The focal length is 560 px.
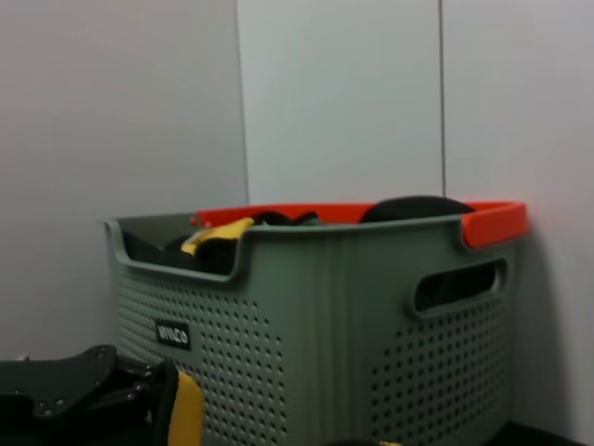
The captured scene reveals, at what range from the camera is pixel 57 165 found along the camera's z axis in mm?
697

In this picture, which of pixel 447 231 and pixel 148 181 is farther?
pixel 148 181

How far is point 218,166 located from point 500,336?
1.659 feet

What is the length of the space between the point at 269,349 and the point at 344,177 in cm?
34.4

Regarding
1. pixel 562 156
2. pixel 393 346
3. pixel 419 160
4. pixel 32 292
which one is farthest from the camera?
pixel 32 292

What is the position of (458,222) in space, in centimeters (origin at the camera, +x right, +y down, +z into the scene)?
(10.2, -0.1, 36.9)

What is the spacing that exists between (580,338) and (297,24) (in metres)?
0.505

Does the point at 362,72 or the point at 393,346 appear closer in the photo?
the point at 393,346

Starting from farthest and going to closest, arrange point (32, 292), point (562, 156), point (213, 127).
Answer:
point (213, 127) > point (32, 292) > point (562, 156)

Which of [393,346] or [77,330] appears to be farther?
[77,330]

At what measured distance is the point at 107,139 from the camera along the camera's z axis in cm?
73.1

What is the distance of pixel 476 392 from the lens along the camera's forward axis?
429 millimetres

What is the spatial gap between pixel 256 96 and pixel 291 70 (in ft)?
0.309

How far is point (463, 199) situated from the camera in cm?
52.7

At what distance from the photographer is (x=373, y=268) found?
338 mm

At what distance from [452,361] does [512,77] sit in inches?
9.74

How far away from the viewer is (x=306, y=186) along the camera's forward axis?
29.05 inches

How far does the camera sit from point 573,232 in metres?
0.442

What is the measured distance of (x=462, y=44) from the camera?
52.1 centimetres

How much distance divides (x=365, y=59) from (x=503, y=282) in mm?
309

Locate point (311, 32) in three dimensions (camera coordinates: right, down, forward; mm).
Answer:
(10, -241, 709)

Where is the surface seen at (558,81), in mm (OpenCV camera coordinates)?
(202, -113, 450)

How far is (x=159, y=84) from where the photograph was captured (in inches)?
30.25
